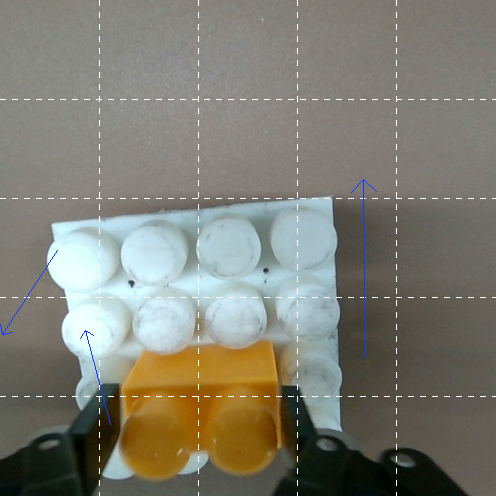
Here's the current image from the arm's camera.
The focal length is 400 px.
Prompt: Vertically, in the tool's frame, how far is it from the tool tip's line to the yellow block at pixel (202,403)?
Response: Up by 0.4 centimeters.

